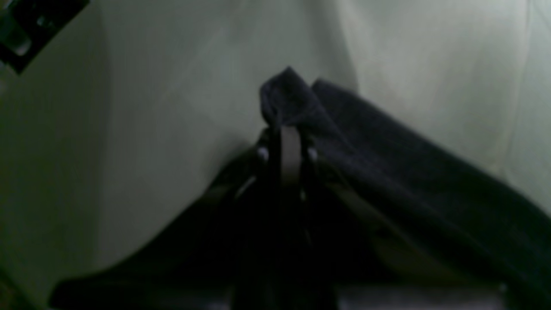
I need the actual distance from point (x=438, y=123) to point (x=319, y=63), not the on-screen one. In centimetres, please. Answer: roughly 10.6 centimetres
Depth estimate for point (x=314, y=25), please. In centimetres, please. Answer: roughly 20.1 centimetres
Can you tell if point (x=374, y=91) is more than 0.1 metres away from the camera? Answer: yep
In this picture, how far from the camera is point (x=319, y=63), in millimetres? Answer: roughly 192 millimetres
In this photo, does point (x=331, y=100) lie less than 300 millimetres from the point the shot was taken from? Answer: yep
